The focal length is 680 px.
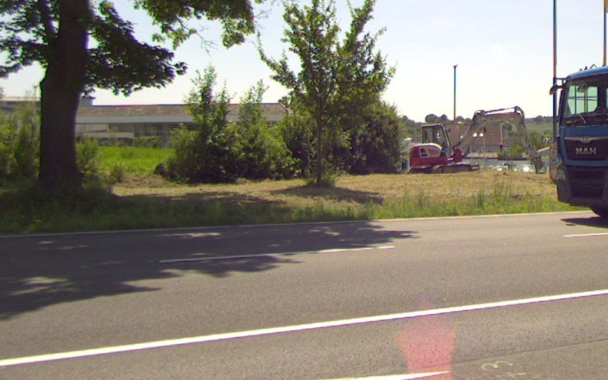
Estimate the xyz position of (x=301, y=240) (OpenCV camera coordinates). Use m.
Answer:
(0.00, 0.67, 9.90)

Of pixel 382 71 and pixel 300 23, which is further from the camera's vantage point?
pixel 300 23

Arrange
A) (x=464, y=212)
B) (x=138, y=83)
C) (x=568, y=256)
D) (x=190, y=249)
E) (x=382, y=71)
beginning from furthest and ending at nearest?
(x=382, y=71)
(x=138, y=83)
(x=464, y=212)
(x=190, y=249)
(x=568, y=256)

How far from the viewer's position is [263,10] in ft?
62.0

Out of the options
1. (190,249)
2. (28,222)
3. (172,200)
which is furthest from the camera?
(172,200)

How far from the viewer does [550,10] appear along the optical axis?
26.7 metres

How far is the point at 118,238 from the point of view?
10711 mm

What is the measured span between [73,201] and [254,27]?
8.16 m

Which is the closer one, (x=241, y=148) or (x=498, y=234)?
(x=498, y=234)

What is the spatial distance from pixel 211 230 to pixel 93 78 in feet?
21.0

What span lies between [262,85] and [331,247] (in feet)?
81.1

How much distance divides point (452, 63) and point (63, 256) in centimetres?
3470

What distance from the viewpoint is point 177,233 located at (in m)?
11.1

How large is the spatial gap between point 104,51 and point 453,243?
950 cm

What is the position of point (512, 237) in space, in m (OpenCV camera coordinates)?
(3.04, 0.69, 9.73)

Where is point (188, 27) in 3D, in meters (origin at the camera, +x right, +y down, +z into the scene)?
(-3.41, -4.77, 21.57)

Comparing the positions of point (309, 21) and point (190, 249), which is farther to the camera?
point (309, 21)

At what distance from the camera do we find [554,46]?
26855mm

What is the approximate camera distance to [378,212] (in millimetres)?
14370

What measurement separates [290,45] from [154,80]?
221 inches

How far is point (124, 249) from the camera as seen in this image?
372 inches

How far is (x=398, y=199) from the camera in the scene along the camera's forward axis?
17.9 meters

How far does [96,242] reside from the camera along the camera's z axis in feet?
33.9
